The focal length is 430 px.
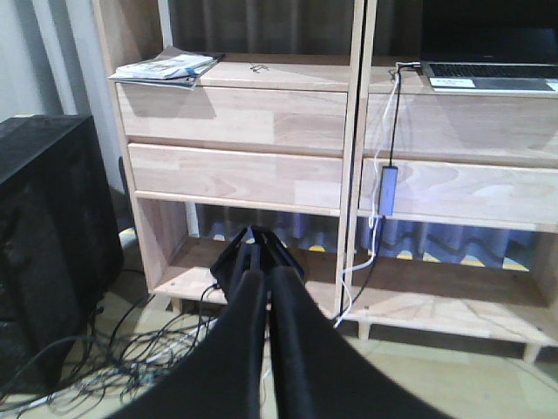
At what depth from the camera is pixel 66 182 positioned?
1238 mm

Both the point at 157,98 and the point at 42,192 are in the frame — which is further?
the point at 42,192

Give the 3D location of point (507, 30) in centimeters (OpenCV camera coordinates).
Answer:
(55.5, -37.6, 100.8)

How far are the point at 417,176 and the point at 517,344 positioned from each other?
0.689m

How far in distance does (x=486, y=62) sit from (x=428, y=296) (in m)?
0.688

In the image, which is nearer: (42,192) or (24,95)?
(42,192)

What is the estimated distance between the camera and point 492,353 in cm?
126.4

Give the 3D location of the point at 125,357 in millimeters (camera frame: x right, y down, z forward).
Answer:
(-422, 484, 1272)

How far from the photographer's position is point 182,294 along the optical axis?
1.354 m

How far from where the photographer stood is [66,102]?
62.60 inches

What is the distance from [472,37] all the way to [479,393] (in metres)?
0.910

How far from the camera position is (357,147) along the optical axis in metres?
0.999

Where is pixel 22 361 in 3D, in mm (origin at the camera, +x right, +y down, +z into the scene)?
(-634, 434, 1112)

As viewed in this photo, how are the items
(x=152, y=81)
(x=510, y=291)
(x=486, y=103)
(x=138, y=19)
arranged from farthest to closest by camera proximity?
1. (x=510, y=291)
2. (x=138, y=19)
3. (x=152, y=81)
4. (x=486, y=103)

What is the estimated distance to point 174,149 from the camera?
3.630 ft

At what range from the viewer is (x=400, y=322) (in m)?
1.234

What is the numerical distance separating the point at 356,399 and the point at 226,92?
0.985m

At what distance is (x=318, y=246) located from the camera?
62.00 inches

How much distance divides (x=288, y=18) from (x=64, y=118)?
757 mm

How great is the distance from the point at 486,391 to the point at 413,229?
52.4 centimetres

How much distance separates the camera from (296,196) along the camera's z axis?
3.590ft

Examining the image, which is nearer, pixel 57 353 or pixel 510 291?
pixel 57 353

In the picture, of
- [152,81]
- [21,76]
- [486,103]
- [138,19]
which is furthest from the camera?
[21,76]
